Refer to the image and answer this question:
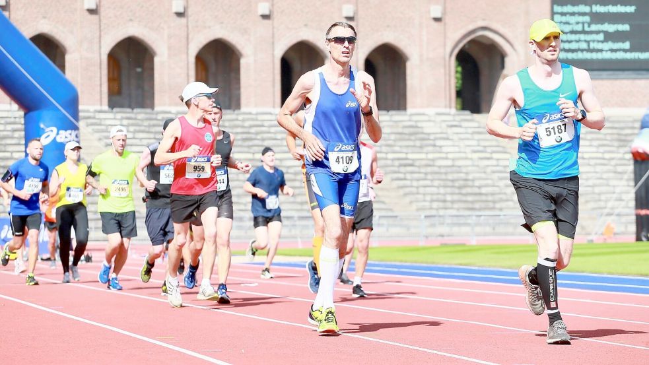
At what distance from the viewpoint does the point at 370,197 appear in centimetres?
2526

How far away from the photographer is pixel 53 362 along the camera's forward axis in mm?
13450

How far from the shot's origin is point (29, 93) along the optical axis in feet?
148

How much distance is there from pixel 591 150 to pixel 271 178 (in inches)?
1843

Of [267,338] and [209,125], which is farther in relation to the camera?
[209,125]

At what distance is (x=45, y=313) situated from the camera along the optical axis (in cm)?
2011

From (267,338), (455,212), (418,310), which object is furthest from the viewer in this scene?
(455,212)

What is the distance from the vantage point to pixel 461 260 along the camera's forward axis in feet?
127

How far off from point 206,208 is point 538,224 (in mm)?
6607

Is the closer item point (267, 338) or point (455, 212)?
point (267, 338)

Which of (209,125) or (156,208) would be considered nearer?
(209,125)

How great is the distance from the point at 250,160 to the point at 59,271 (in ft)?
116

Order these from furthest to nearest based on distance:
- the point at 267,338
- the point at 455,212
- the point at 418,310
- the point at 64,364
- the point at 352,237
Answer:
the point at 455,212 → the point at 352,237 → the point at 418,310 → the point at 267,338 → the point at 64,364

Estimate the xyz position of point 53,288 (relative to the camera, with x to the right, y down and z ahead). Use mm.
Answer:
(-3710, 1457, 26803)

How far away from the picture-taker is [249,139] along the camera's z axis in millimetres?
73124

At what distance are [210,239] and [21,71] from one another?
2413 cm

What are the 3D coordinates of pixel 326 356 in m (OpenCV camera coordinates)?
(0.01, 1.22, 13.66)

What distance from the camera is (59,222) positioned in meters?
29.0

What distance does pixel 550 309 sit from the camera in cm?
1495

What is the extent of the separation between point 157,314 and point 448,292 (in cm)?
592

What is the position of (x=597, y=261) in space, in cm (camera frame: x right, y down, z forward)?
(494, 143, 3533)

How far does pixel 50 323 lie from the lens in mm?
18254

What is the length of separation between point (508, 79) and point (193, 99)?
243 inches
